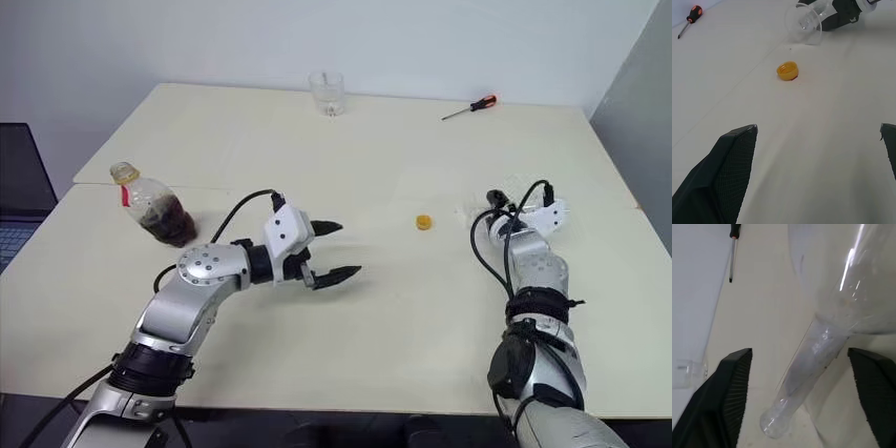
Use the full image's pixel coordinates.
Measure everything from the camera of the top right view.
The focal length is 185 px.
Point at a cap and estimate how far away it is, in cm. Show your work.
Position in the image: (787, 71)
Edge pixels: (777, 75), (797, 67)
Size in the image = √((797 - 777)² + (75 - 67)²) = 22 px
True size ≈ 3.2 cm
Distance = focal length · true size / size in the image = 185 · 3.2 / 22 = 26.9 cm
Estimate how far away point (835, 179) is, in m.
0.16
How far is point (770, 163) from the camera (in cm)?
18.7
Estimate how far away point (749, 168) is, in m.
0.09
